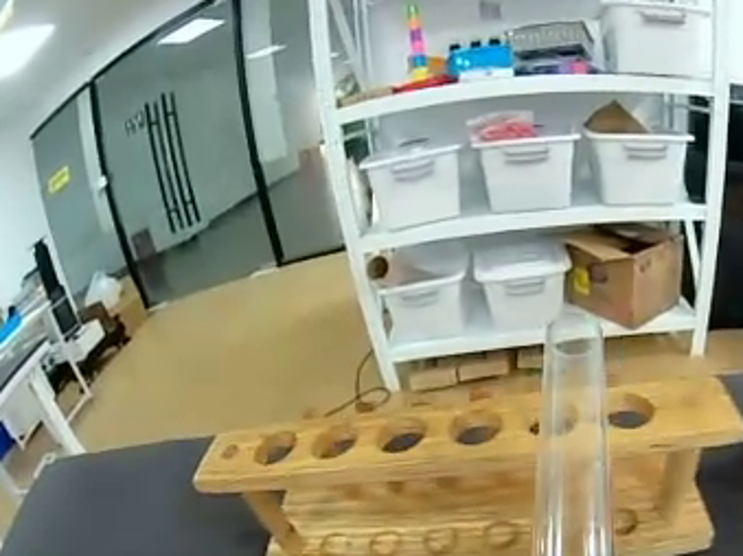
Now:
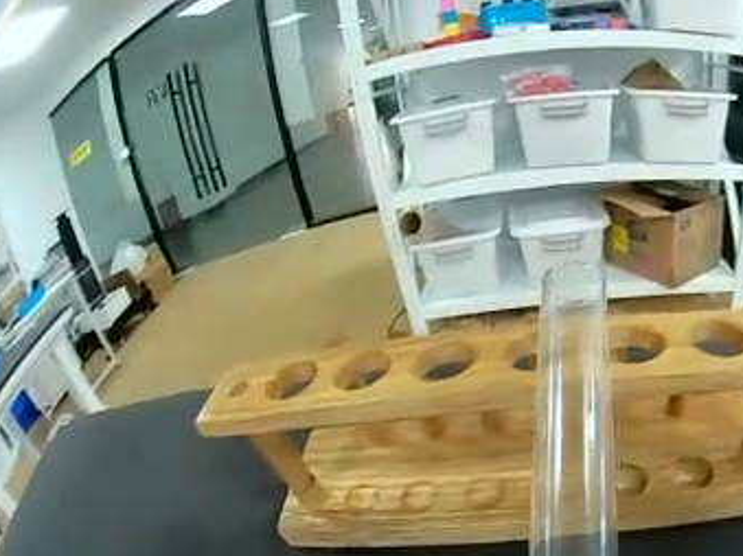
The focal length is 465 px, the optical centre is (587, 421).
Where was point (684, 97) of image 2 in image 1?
[644, 140]
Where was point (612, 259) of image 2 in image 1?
[574, 301]
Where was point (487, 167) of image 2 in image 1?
[453, 211]
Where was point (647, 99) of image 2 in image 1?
[608, 143]
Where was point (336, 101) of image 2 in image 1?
[308, 138]
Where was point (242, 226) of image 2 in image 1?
[214, 261]
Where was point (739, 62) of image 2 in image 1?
[699, 101]
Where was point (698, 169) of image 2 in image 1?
[657, 210]
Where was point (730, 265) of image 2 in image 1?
[690, 304]
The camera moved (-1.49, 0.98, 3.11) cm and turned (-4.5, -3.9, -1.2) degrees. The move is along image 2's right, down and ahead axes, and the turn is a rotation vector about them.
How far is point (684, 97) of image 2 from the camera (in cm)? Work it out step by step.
In image 1: (644, 140)
Lens distortion: too large to triangulate
Estimated depth ≈ 102.3 cm
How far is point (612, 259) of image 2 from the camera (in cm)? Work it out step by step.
In image 1: (574, 301)
Lens distortion: too large to triangulate
Estimated depth ≈ 154.5 cm
